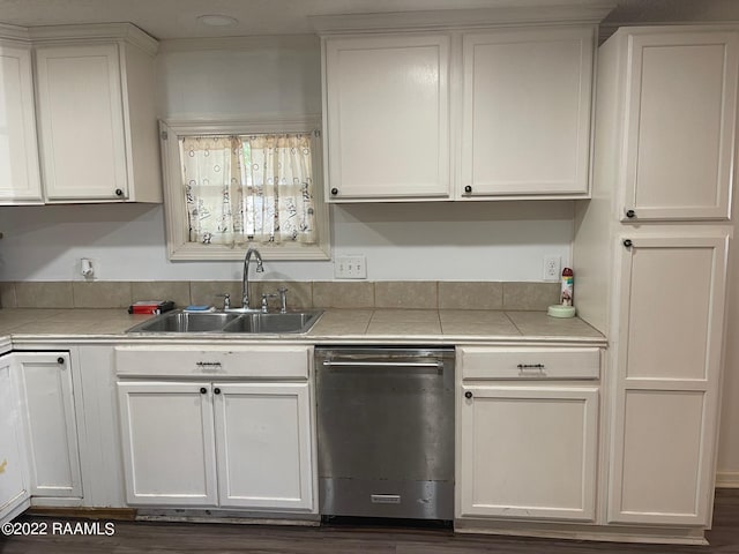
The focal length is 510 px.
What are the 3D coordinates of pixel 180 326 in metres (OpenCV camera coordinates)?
(-0.95, 0.25, 2.56)

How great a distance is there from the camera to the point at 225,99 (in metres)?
2.54

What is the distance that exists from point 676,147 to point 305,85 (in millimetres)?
1632

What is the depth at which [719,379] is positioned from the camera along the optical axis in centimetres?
196

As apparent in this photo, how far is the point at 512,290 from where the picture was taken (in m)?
2.53

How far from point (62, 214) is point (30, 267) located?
0.35 meters

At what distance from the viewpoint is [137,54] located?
7.79ft

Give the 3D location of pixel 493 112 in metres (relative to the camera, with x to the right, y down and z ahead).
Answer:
(0.52, -0.69, 2.15)

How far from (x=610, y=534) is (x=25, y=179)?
3.01m

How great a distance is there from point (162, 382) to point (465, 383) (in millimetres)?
1257

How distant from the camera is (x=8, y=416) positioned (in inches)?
84.4

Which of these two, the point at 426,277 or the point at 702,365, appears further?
the point at 426,277

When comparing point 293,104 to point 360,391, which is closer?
point 360,391

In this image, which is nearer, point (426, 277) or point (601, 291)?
point (601, 291)

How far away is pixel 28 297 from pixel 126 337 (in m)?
1.01

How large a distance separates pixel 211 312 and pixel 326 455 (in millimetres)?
944

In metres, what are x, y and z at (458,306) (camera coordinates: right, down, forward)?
(0.45, 0.15, 2.57)

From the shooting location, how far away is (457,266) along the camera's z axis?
8.40 ft

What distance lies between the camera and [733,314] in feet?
7.89

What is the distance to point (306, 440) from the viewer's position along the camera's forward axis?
2117 millimetres

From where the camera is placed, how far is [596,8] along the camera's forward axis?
6.70ft
